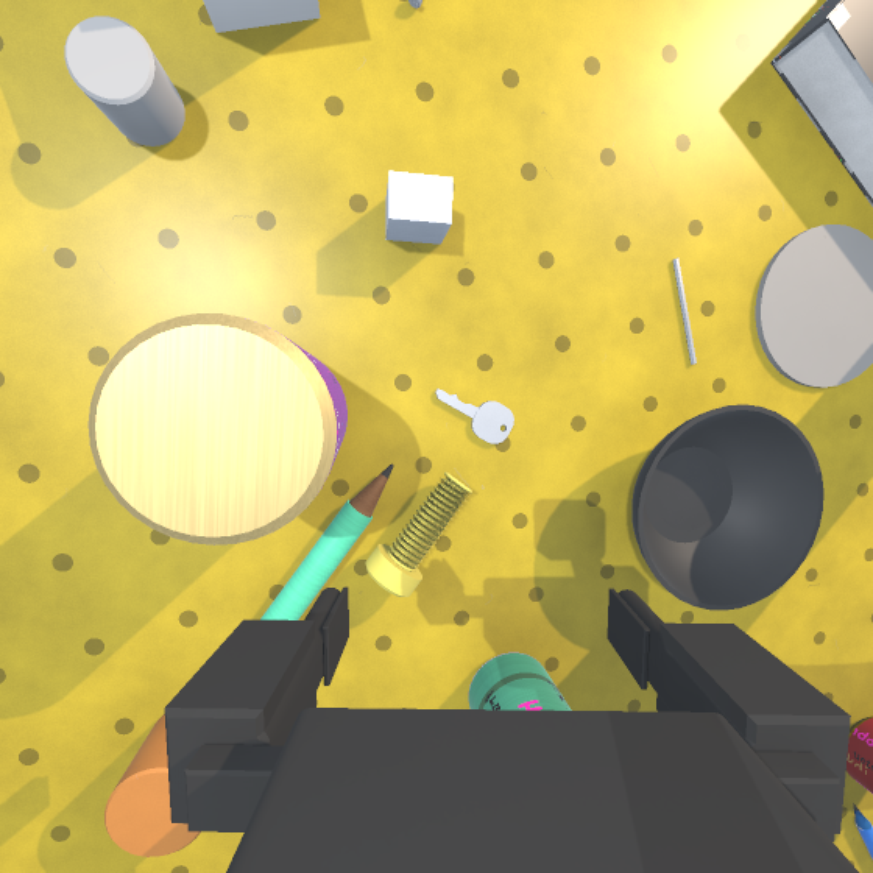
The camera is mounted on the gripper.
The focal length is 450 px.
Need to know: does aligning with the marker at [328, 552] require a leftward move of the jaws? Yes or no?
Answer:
Yes.
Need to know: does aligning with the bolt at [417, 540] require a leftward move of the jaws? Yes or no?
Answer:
Yes.
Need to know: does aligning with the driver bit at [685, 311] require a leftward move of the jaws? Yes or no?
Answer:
No.
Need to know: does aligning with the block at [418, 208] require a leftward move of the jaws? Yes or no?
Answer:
Yes.
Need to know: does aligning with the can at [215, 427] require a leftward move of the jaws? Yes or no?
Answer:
Yes.
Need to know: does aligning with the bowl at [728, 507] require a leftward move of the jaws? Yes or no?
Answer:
No.
